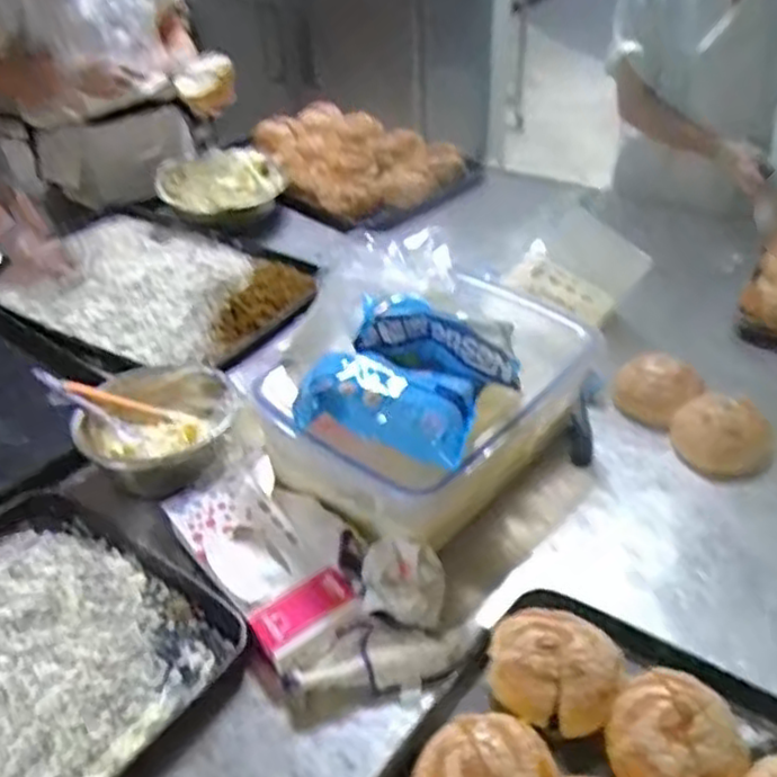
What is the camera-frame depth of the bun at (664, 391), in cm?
113.5
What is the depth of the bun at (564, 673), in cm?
78.1
